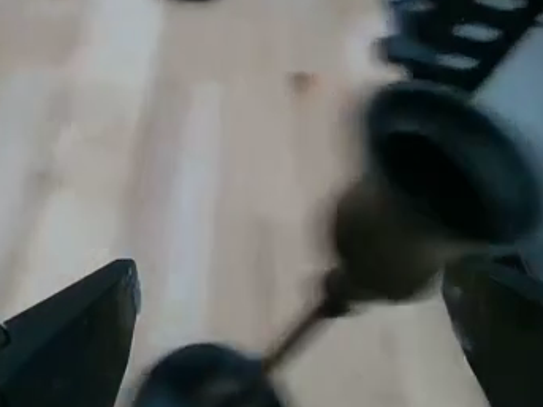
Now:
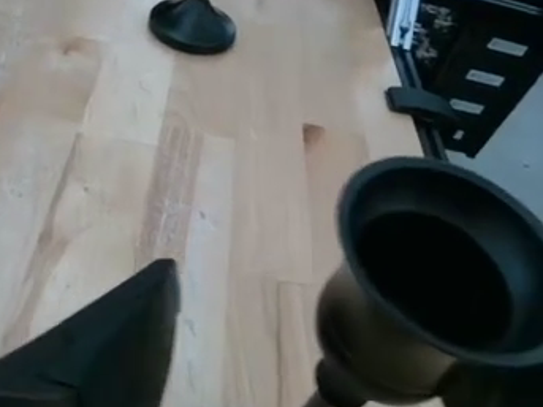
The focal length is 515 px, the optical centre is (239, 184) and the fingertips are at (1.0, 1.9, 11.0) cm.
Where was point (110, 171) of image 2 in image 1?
[98, 114]
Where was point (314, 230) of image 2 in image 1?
[300, 173]
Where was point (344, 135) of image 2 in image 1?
[334, 84]
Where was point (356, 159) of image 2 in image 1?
[346, 107]
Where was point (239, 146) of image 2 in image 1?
[229, 93]
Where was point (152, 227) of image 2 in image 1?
[142, 167]
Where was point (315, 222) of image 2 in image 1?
[302, 166]
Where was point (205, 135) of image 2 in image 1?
[193, 81]
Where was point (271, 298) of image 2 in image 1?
[255, 235]
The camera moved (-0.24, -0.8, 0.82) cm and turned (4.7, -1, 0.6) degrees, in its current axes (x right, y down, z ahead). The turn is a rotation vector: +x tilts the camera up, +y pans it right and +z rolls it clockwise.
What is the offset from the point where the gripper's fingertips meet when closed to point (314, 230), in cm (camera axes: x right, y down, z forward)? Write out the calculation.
Match in image 1: (300, 173)
Lens distortion: small
With the camera's turn undone = (300, 173) rotated by (-4.7, 1, -0.6) degrees = (309, 215)
Shift in y = 215 - 230 = -15 px
Pixels from centre = 215 - 184 = 31 px
Depth = (focal length × move down - pixels from centre × move ahead) / shift = (515 × (-0.8) - 31 × 0.82) / (-15) = (-412 - 25.42) / (-15) = -437.42 / (-15) = 29.2 cm
Right of the camera = (x - centre x) × depth / focal length = (314 - 239) × 29.2 / 515 = 4.3 cm
Down from the camera = (y - centre y) × depth / focal length = (230 - 184) × 29.2 / 515 = 2.6 cm
From the fingertips = (right, down, depth) - fingertips = (4.3, 2.6, 29.2) - (1.0, 1.9, 11.0) = (3.3, 0.7, 18.2) cm
Is that point where the fingertips would close? no
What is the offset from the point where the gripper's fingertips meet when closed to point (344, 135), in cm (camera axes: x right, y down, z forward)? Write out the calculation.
Match in image 1: (334, 84)
Lens distortion: small
With the camera's turn undone = (334, 84) rotated by (-4.7, 1, -0.6) degrees = (341, 126)
Shift in y = 126 - 135 = -9 px, too small to triangulate
Depth ≈ 36.3 cm
Right of the camera = (x - centre x) × depth / focal length = (344 - 239) × 36.3 / 515 = 7.4 cm
Down from the camera = (y - centre y) × depth / focal length = (135 - 184) × 36.3 / 515 = -3.5 cm
From the fingertips = (right, down, depth) - fingertips = (7.4, -3.5, 36.3) - (1.0, 1.9, 11.0) = (6.4, -5.4, 25.3) cm
Is that point where the fingertips would close? no
